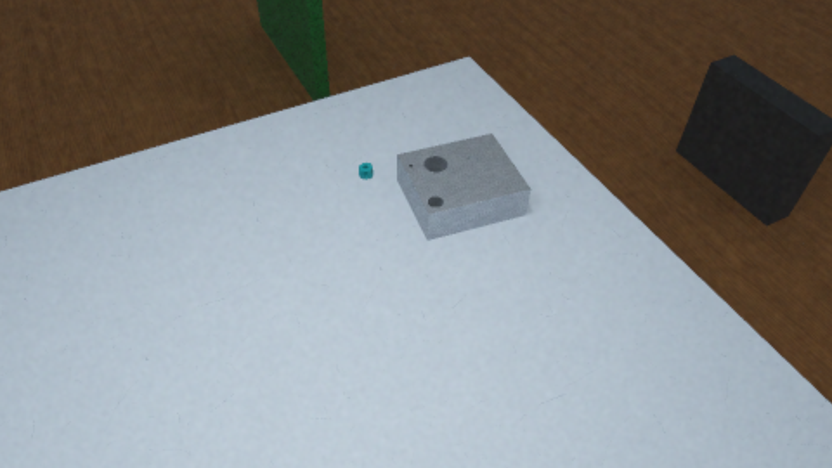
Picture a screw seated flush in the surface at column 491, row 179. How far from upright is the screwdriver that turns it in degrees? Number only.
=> 0
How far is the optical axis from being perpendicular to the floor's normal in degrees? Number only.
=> 48
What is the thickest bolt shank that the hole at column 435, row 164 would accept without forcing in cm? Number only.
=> 4.0
